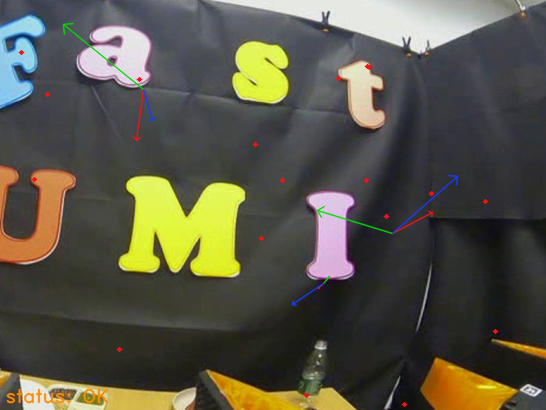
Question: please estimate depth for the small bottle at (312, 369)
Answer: 84.4 cm

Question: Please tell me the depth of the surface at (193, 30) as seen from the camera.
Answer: 101.5 cm

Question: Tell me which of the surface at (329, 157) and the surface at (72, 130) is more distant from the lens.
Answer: the surface at (329, 157)

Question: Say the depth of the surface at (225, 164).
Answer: 104.4 cm

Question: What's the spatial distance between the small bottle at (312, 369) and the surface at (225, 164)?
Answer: 65.1 cm

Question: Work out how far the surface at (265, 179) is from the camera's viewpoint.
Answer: 107.8 cm

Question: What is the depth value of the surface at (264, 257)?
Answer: 106.3 cm

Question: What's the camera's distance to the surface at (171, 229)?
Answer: 98.6 cm

